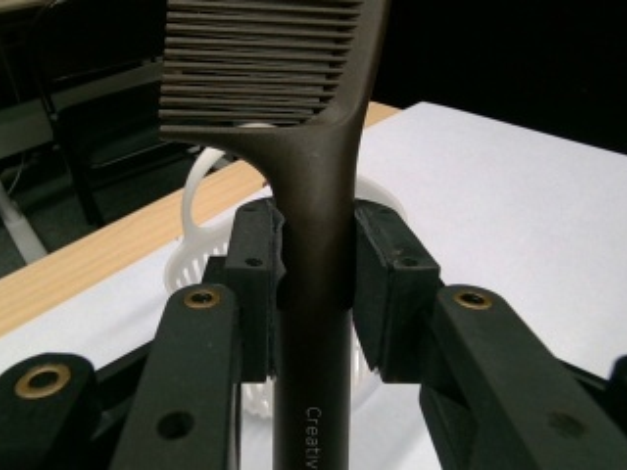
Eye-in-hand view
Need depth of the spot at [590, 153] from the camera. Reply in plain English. About 47.8 cm from the camera.
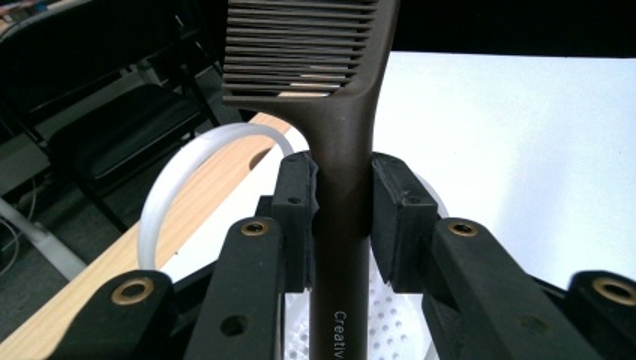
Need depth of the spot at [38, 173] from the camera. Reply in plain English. About 124.3 cm from the camera.
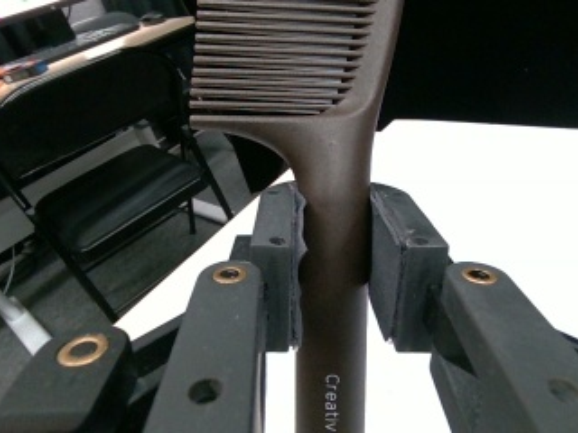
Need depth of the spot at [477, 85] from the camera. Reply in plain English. About 87.3 cm from the camera.
